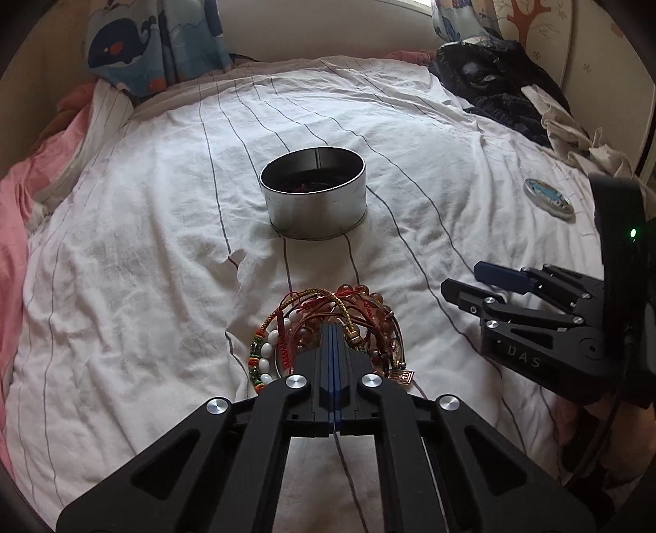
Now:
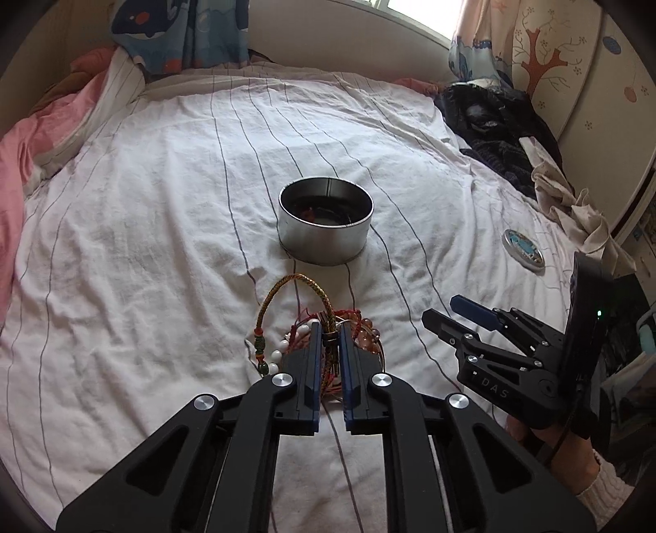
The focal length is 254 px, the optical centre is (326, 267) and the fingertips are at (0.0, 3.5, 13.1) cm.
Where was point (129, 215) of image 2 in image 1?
[118, 225]
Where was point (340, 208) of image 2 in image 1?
[335, 179]
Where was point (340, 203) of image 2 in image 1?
[335, 173]
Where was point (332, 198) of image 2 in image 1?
[324, 169]
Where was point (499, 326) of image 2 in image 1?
[530, 287]
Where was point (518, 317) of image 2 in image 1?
[553, 273]
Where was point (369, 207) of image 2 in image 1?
[360, 168]
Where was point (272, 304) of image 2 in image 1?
[257, 289]
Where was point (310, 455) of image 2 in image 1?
[319, 456]
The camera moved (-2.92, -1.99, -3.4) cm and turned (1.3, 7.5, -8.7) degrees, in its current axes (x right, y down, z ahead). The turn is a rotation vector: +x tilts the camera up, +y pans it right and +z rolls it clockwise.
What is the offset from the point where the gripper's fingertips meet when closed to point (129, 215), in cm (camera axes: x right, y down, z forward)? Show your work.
Match in image 1: (118, 225)
Lens distortion: too large to triangulate
Depth ≈ 21.2 cm
Right of the camera ≈ -21.5 cm
Down from the camera ≈ -5.7 cm
From the fingertips = (right, down, depth) − fingertips = (-21.5, -5.7, 21.2) − (0.0, 3.5, 13.1) = (-21.5, -9.2, 8.1) cm
Between the fingers? no
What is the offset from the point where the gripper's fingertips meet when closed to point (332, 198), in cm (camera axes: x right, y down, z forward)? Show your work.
Match in image 1: (324, 169)
Lens distortion: small
With the camera's turn undone = (324, 169) rotated by (-1.3, -7.5, 8.7) degrees = (305, 173)
Shift in x = 305 − 332 = -27 px
Pixels from centre = 305 − 326 = -21 px
Depth = (focal length × move right − pixels from centre × move ahead) ÷ shift = (254 × (-2.92) − (-21) × (-3.4)) ÷ (-27) = (-741.68 − 71.4) ÷ (-27) = -813.08 ÷ (-27) = 30.1 cm
Right of the camera ≈ 0.8 cm
Down from the camera ≈ -8.4 cm
From the fingertips = (right, down, depth) − fingertips = (0.8, -8.4, 30.1) − (0.0, 3.5, 13.1) = (0.8, -11.9, 17.0) cm
Between the fingers? no
